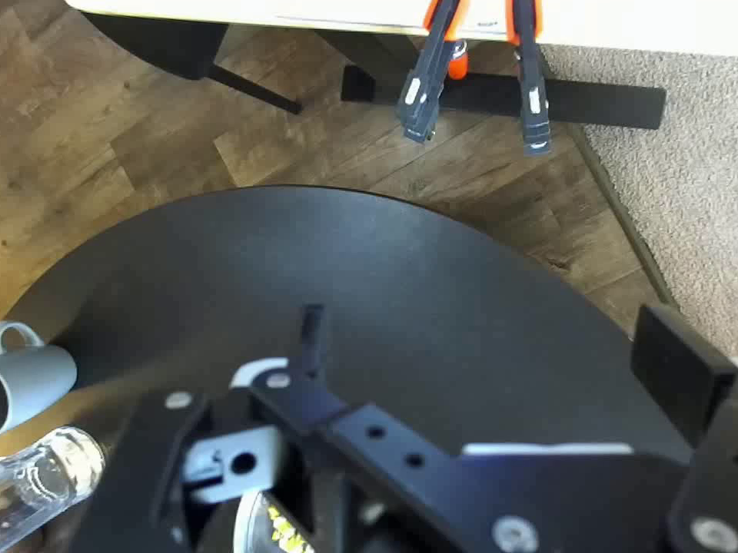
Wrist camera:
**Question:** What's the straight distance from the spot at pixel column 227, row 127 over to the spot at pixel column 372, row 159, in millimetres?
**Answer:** 416 mm.

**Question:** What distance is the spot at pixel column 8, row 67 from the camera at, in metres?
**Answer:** 1.697 m.

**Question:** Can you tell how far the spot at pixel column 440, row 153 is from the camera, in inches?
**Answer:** 54.3 in.

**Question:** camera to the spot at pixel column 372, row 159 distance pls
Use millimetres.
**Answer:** 1432 mm.

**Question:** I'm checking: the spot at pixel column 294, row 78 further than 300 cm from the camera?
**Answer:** No.

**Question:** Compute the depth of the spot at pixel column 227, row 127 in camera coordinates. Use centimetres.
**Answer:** 153.2 cm.

